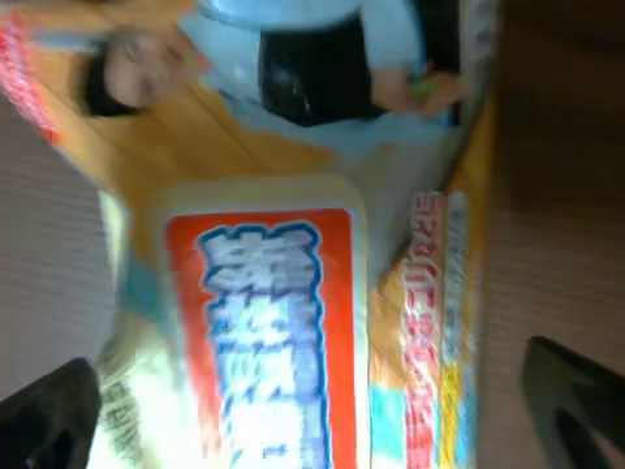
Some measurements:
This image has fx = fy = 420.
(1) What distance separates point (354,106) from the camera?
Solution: 0.085 m
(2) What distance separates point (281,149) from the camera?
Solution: 0.085 m
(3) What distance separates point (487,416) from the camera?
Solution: 0.152 m
